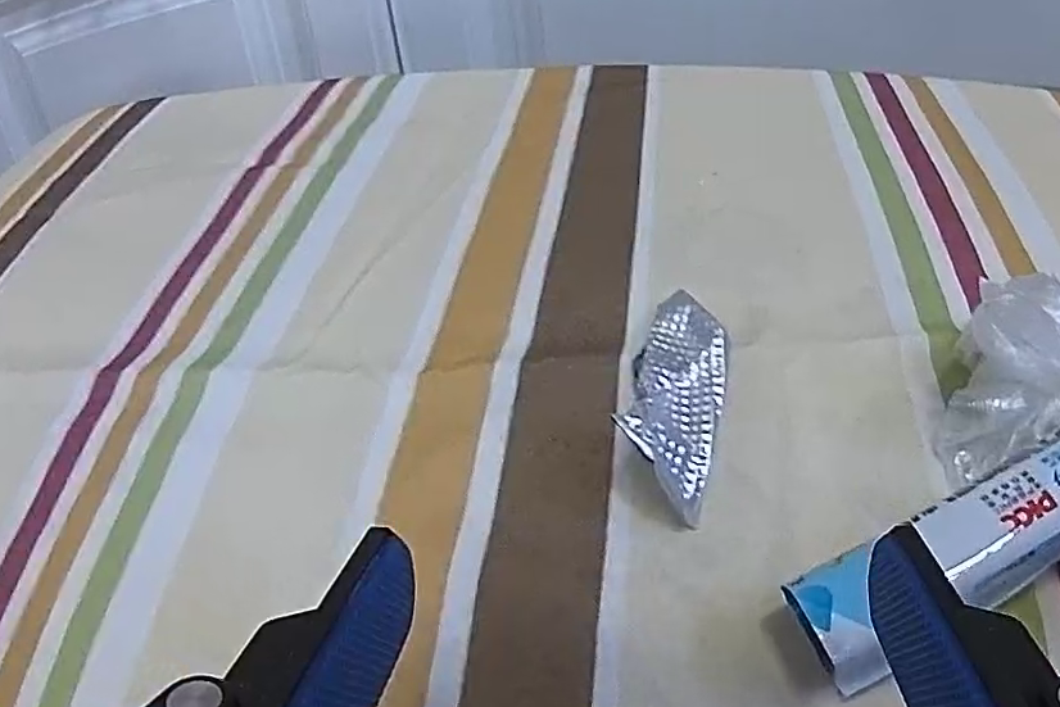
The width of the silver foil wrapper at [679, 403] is 1 in.
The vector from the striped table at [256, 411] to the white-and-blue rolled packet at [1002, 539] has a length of 8 in.
